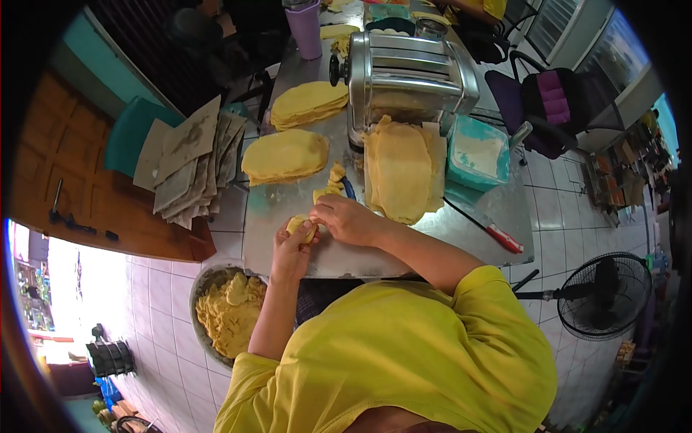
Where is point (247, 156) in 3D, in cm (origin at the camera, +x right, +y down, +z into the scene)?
(-23.6, -14.3, 45.9)

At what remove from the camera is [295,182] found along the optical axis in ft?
1.599

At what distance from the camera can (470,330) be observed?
0.210m

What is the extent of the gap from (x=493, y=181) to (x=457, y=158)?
12.1 cm

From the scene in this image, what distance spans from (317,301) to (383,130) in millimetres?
409

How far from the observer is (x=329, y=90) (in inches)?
18.65

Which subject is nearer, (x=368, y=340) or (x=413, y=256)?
(x=368, y=340)

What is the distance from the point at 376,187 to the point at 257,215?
271 mm

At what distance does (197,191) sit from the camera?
1.940 feet

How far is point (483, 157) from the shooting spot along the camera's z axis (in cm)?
45.9

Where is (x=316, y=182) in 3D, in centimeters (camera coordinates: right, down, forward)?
(-7.2, -7.9, 48.1)

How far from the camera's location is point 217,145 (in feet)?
2.167

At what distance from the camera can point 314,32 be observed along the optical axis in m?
0.490

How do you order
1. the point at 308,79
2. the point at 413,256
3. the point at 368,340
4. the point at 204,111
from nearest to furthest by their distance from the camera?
the point at 368,340 → the point at 413,256 → the point at 308,79 → the point at 204,111

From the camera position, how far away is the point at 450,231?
44.2 cm

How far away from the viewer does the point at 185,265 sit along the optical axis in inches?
45.84

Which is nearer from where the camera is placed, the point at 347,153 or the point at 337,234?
the point at 337,234

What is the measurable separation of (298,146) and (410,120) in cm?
25.0

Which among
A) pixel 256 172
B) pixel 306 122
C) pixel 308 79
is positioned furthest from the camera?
pixel 308 79

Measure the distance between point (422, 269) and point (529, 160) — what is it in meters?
1.462

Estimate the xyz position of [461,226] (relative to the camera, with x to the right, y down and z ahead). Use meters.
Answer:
(0.246, 0.016, 0.442)

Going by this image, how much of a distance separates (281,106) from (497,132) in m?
0.530

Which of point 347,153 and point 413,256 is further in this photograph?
point 347,153
